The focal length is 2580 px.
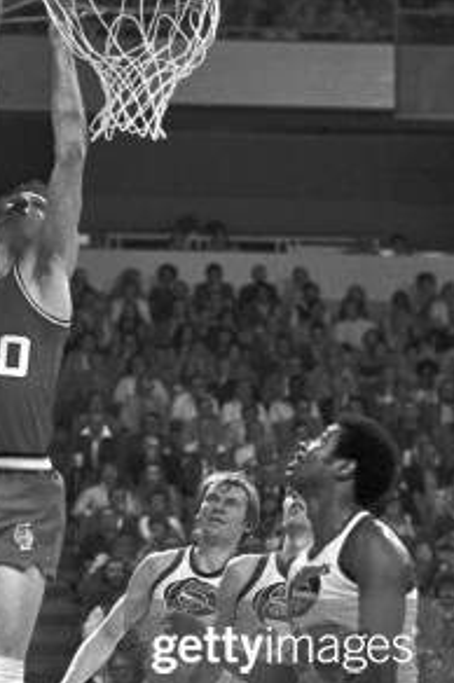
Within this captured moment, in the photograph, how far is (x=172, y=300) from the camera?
26141 millimetres

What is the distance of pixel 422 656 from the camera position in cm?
1707

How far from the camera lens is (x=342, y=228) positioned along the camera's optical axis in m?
32.3

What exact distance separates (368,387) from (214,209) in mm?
7756

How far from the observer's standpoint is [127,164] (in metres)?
31.7

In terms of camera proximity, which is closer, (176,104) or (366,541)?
(366,541)

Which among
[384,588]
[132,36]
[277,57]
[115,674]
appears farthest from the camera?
[277,57]

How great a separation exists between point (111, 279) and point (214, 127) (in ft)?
8.93

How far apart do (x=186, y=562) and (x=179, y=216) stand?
68.2 feet

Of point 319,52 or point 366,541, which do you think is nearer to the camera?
point 366,541

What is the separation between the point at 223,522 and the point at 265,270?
17612 mm

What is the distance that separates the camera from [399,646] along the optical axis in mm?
8694

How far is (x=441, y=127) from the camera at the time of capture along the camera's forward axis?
99.0ft

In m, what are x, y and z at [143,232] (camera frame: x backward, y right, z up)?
(-31.80, -1.02, 1.34)

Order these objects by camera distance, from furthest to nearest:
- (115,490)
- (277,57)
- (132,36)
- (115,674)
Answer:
(277,57) → (115,490) → (115,674) → (132,36)

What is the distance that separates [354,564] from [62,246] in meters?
1.62

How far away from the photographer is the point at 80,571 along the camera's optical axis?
21264 mm

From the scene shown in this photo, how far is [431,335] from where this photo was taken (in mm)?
26213

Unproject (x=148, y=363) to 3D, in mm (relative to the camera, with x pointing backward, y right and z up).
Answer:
(-24682, -750, -213)

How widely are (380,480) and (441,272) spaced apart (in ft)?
70.0

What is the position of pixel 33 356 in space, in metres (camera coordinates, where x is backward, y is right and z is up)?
(-9.39, -0.70, -0.06)

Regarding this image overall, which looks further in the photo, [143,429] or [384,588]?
[143,429]

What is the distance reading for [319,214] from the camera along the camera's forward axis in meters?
32.2
